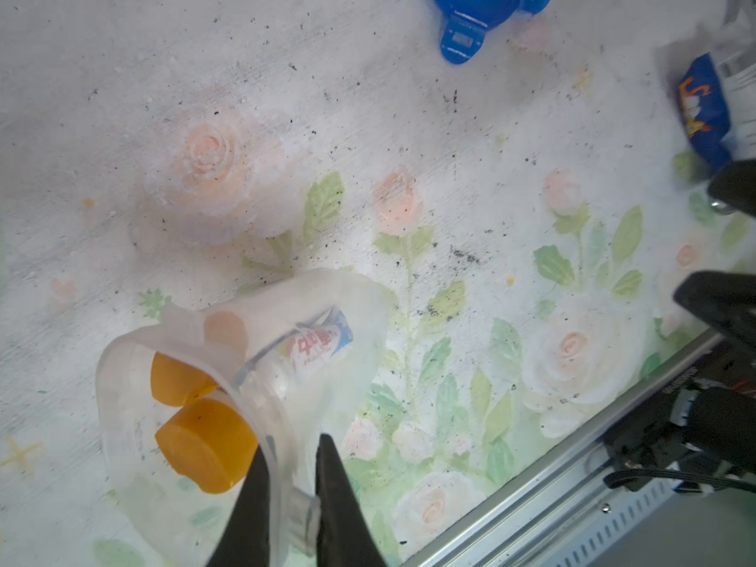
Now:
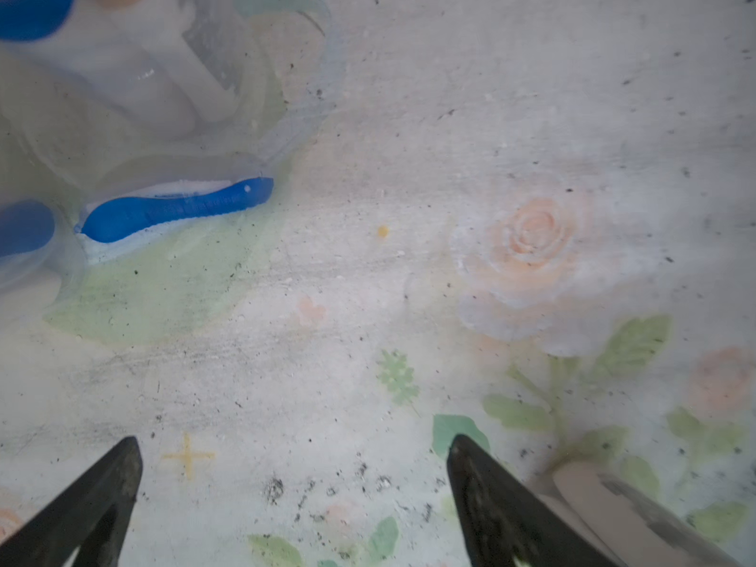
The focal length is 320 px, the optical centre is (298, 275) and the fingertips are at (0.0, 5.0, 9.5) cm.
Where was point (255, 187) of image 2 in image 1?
out of view
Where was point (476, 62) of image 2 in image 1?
[95, 47]
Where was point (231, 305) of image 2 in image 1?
out of view
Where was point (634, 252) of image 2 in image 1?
[288, 137]
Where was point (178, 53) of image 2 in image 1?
out of view
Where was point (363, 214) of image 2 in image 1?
[66, 196]
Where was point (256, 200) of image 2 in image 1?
out of view
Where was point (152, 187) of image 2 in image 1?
out of view
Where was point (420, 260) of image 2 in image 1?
[131, 212]
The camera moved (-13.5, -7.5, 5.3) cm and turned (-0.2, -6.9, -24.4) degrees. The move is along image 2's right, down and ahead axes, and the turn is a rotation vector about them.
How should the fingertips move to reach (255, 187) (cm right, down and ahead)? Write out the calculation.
In image 1: out of view, so can't triangulate
Depth ≈ 16.8 cm
Right of the camera ≈ -2.3 cm
Down from the camera ≈ -4.3 cm
From the fingertips = (right, down, depth) - fingertips = (-2.3, -4.3, 16.8) - (0.0, 5.0, 9.5) = (-2.3, -9.3, 7.3) cm
Would closing now pinch that exact spot? no
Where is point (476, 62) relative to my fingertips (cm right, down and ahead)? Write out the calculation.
In image 1: (95, 47)
Lens distortion: small
Corrected for the turn = (95, 47) rotated by (0.2, 6.9, 24.4) degrees = (248, 3)
Parallax in x = 248 - 476 = -228 px
Pixels from centre = 248 - 298 = -50 px
Depth = (focal length × move right - pixels from centre × move ahead) / parallax = (320 × (-13.5) - (-50) × 5.3) / (-228) = (-4320 - (-265)) / (-228) = -4055 / (-228) = 17.8 cm
Right of the camera ≈ 9.9 cm
Down from the camera ≈ -11.1 cm
From the fingertips = (right, down, depth) - fingertips = (9.9, -11.1, 17.8) - (0.0, 5.0, 9.5) = (9.9, -16.1, 8.3) cm
Would closing now pinch that exact spot? no
